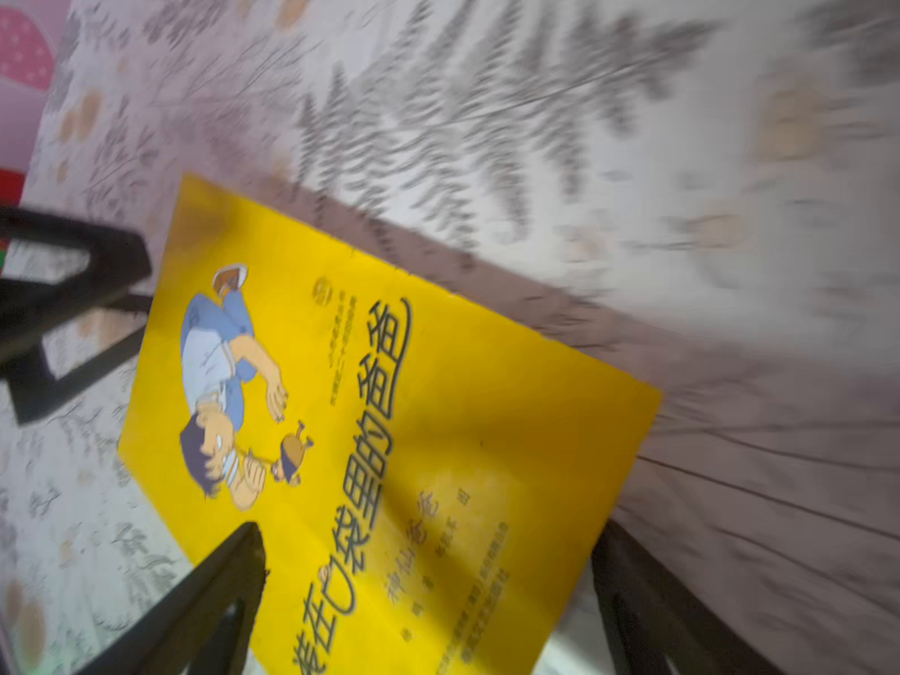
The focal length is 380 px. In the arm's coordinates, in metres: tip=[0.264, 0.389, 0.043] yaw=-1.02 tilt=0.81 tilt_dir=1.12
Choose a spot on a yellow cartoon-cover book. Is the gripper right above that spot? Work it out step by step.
Yellow cartoon-cover book: pixel (421, 444)
Going straight down, the gripper lands at: (443, 533)
Error right in the image ~ -0.006 m
Error up in the image ~ 0.023 m
Image right, in the arm's axes = (cos(yaw), sin(yaw)) = (cos(-1.02), sin(-1.02)) = (0.523, -0.852)
Image up, in the arm's axes = (-sin(yaw), cos(yaw)) = (0.852, 0.523)
Move = error right * image right + error up * image up = -0.006 * (0.523, -0.852) + 0.023 * (0.852, 0.523) = (0.016, 0.017) m
Target = tip + move = (0.264, 0.389) + (0.016, 0.017) = (0.280, 0.406) m
Distance to move = sqrt(0.016**2 + 0.017**2) = 0.023 m
Lined up (within 0.02 m)? 0.023 >= 0.02, so no
